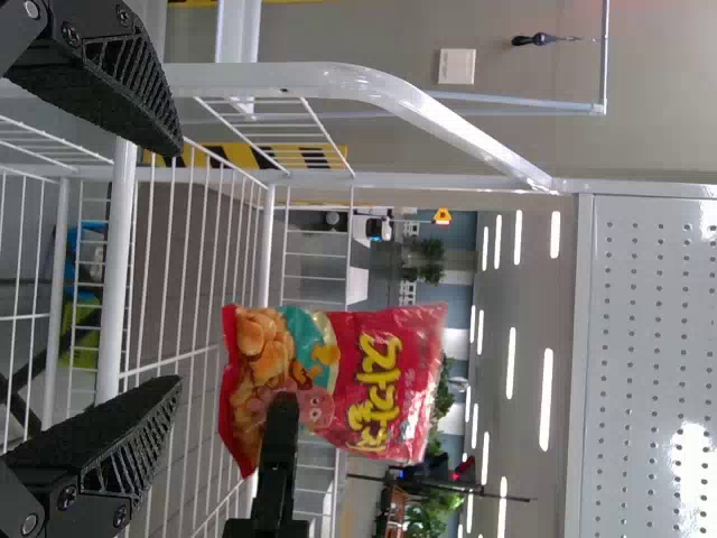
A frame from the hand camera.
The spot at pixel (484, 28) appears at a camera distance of 147.8 centimetres.
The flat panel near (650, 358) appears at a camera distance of 44.9 centimetres.
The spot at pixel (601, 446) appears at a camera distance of 45.2 centimetres.
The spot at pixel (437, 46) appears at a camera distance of 150.7 centimetres.
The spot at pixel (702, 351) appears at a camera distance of 44.4 centimetres.
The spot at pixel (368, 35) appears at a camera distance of 155.3 centimetres.
